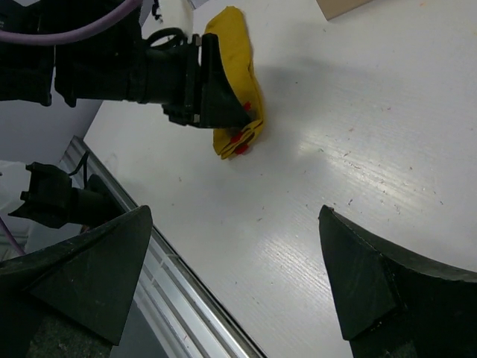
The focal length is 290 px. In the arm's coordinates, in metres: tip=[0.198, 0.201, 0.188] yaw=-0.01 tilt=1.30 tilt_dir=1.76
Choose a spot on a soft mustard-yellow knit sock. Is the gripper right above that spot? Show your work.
Soft mustard-yellow knit sock: at (227, 25)
Going straight down, the gripper lands at: (350, 249)
Error right in the image ≈ -0.152 m
Error up in the image ≈ 0.375 m
Image right, in the arm's axes = (cos(yaw), sin(yaw)) = (cos(-0.01), sin(-0.01)) = (1.000, -0.010)
Image up, in the arm's axes = (-sin(yaw), cos(yaw)) = (0.010, 1.000)
Move = error right × image right + error up × image up = -0.152 × (1.000, -0.010) + 0.375 × (0.010, 1.000) = (-0.148, 0.377) m
Target = tip + move = (0.198, 0.201) + (-0.148, 0.377) = (0.050, 0.578) m
Length of the move = √((-0.148)² + 0.377²) = 0.405 m
Lined up (within 0.02 m)? 0.405 ≥ 0.02, so no
